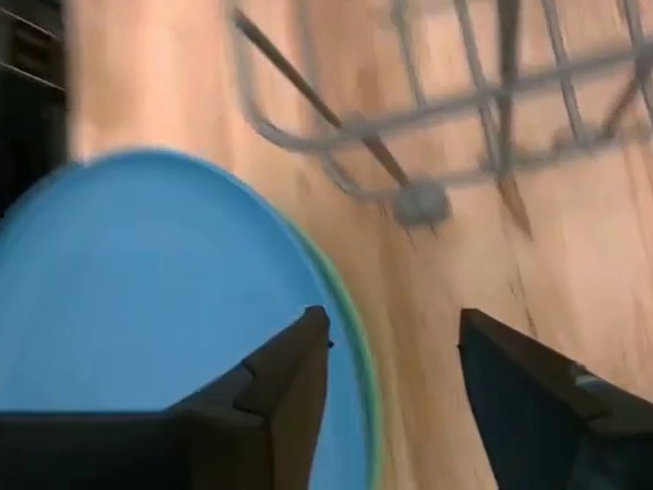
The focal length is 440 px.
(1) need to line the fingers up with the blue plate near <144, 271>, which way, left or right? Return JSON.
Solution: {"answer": "left"}
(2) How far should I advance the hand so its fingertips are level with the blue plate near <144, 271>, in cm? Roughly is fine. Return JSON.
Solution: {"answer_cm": 10}
